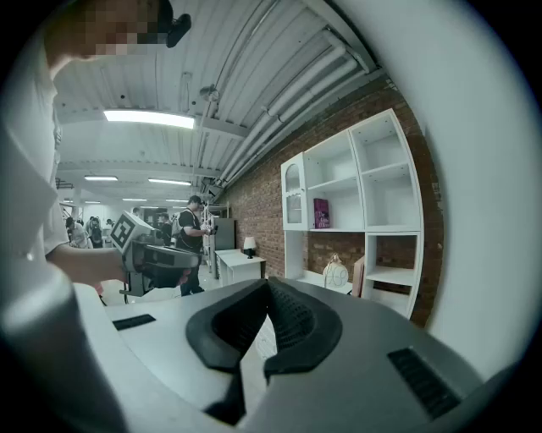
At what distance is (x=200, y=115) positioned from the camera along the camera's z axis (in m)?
1.523

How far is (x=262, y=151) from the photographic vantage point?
208.3cm

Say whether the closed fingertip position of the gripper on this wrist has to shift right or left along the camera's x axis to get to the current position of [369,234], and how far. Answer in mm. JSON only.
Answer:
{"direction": "right", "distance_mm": 564}

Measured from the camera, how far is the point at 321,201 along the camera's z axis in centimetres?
102.8

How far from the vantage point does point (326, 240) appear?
1.167 m

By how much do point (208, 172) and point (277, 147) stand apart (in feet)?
8.126

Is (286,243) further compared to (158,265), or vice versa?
(286,243)

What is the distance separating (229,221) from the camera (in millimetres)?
3223

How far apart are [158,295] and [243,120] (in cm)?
357.2

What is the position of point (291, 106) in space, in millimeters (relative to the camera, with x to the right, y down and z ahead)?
(263, -1197, 1144)

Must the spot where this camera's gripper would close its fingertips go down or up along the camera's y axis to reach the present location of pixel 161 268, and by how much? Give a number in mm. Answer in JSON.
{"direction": "down", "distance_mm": 40}

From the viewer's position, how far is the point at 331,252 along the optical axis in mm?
1109

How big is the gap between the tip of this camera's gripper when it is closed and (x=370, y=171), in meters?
0.812

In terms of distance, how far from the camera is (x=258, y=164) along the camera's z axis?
242.1cm

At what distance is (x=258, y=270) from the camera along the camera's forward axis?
6.596 ft

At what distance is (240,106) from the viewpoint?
1.518 meters

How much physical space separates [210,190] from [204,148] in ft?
5.781

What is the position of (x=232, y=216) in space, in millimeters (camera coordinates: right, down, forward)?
(-1018, 40, 3593)

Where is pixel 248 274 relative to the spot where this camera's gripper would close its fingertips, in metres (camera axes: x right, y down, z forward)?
(-0.299, 0.883, 1.801)

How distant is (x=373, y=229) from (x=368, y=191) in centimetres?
24.7

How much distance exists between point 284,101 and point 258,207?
5.587 ft

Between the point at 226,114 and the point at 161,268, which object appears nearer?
the point at 161,268

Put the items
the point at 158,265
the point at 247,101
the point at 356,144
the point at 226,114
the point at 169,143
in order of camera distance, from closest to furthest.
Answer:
the point at 158,265
the point at 356,144
the point at 247,101
the point at 226,114
the point at 169,143

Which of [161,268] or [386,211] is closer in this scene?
[161,268]

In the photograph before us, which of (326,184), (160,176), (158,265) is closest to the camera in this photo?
(158,265)

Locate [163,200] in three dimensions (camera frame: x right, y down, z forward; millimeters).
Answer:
(-3526, -495, 3584)

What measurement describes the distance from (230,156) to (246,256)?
7.732 feet
